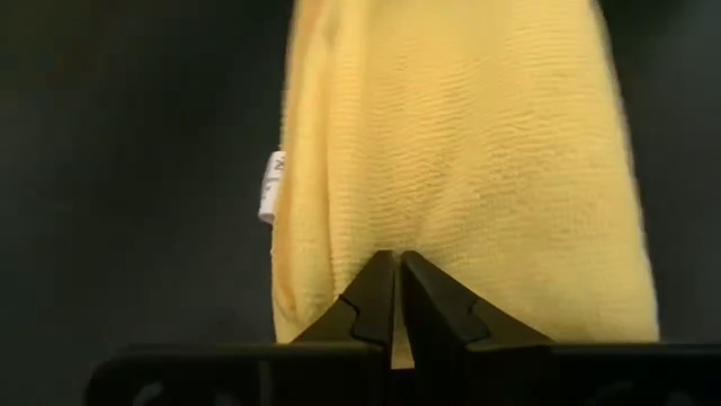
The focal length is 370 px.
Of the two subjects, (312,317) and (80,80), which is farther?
(80,80)

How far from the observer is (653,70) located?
13.3 cm

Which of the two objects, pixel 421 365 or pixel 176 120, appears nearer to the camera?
pixel 421 365

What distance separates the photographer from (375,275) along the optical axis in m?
0.087

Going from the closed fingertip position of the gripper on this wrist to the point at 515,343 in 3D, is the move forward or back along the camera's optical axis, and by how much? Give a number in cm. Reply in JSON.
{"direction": "back", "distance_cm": 5.3}

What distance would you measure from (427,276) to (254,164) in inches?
2.77

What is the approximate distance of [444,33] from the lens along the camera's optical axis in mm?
117

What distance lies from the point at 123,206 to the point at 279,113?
0.195 feet

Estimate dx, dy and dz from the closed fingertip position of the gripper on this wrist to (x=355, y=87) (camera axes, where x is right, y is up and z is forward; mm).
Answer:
(-13, 56, 3)

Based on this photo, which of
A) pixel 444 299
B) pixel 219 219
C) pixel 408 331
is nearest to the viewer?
pixel 444 299

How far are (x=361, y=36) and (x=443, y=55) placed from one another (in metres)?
0.027

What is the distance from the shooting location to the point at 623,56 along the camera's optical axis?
0.442ft

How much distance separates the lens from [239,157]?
0.123 m

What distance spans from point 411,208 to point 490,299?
0.035 metres

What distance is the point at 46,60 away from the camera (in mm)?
131

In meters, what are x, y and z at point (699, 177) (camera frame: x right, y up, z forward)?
(0.114, 0.010, 0.122)

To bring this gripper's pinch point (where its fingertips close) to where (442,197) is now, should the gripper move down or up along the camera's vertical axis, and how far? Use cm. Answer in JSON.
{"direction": "up", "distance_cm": 2.2}

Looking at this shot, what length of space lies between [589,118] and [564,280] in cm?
4.8

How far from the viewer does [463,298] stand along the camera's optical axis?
7.4 centimetres

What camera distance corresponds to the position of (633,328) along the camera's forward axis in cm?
10.0

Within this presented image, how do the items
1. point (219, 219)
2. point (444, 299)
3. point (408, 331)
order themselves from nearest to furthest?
1. point (444, 299)
2. point (408, 331)
3. point (219, 219)

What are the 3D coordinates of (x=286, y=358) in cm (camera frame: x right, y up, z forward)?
(-0.7, -1.5, 3.5)

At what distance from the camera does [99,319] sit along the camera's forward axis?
10.8 centimetres

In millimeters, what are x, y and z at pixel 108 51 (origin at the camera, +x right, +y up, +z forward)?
(-94, 57, 133)

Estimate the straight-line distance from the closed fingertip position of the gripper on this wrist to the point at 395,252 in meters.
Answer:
0.007

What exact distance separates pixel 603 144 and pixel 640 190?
3.0cm
